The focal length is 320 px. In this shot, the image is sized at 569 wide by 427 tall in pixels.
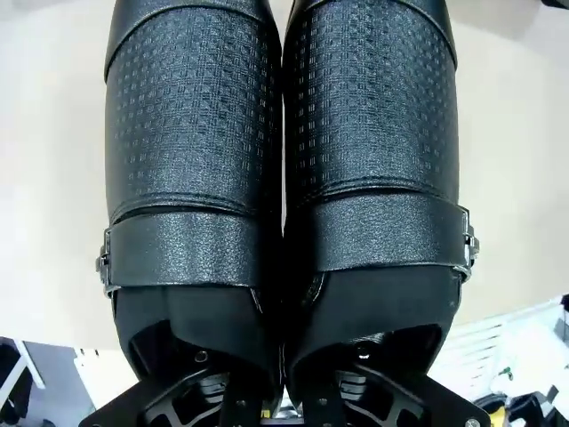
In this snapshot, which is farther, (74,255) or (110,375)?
(110,375)

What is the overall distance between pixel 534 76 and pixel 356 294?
35.2cm

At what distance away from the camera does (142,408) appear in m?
0.080

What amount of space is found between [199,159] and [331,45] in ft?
0.189

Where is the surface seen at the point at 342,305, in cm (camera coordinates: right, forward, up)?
(1.8, 9.5, -2.7)

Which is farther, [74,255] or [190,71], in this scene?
[74,255]

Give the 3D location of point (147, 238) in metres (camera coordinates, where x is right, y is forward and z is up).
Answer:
(-0.041, 0.091, -0.006)

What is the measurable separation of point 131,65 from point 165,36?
1.6cm

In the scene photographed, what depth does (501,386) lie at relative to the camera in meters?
0.557

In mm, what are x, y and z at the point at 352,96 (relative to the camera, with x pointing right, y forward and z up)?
(22, 96, 39)

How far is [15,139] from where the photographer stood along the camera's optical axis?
0.207 metres

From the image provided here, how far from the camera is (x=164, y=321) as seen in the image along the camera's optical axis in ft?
0.299

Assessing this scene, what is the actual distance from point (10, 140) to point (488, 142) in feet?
1.482

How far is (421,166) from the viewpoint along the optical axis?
9.8cm

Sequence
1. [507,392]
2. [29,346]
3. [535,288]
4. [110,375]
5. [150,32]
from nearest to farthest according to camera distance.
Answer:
[150,32] < [535,288] < [110,375] < [507,392] < [29,346]

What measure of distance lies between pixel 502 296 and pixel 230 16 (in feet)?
1.362

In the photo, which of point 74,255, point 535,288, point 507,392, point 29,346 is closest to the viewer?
point 74,255

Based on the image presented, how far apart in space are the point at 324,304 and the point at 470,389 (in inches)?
29.86

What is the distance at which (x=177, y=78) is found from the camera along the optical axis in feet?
0.301

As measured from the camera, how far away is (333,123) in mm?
99

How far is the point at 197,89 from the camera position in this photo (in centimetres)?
9.3

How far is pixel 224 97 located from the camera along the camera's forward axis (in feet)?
0.313

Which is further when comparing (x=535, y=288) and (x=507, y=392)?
(x=507, y=392)
